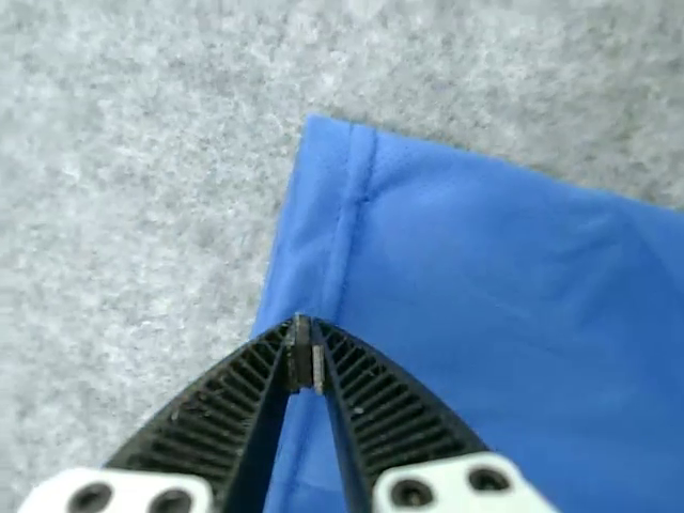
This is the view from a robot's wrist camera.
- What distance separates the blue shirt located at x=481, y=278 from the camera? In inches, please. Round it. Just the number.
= 5
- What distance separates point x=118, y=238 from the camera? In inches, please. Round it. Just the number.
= 5
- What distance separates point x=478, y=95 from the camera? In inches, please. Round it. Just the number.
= 5
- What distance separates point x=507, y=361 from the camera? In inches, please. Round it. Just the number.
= 5
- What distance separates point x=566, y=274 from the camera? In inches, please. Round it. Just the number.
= 5
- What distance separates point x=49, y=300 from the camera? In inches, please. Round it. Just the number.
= 5
